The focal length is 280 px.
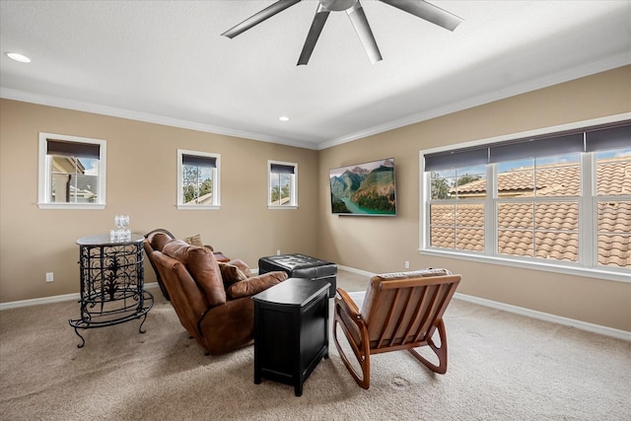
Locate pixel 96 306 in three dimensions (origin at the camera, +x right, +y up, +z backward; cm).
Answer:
(-292, -127, -373)

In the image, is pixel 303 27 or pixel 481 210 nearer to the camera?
pixel 303 27

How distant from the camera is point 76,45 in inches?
101

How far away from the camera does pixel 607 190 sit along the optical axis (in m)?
2.92

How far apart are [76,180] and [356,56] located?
163 inches

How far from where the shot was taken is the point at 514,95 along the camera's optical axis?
11.3ft

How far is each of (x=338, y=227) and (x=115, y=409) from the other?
462 cm

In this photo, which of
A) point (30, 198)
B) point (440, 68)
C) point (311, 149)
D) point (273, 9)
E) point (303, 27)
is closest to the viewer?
point (273, 9)

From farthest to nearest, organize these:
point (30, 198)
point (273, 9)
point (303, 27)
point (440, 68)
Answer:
point (30, 198), point (440, 68), point (303, 27), point (273, 9)

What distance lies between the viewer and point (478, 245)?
3920 mm

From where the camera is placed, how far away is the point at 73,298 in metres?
3.92

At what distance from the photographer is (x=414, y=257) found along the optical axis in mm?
4535

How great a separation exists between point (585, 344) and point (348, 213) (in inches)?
147

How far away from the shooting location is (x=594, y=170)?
9.86 ft

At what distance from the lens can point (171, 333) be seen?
2852 millimetres

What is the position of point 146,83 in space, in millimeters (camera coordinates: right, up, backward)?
(-2003, 1507, -3322)

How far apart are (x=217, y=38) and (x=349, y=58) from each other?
1.26 meters

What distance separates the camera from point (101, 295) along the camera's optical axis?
9.89 feet

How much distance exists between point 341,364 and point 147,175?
401 cm

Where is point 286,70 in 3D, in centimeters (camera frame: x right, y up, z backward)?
(-32, 152, -304)

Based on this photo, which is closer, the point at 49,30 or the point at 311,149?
the point at 49,30

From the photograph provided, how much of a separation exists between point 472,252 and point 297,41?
11.4ft

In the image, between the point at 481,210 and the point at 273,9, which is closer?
the point at 273,9
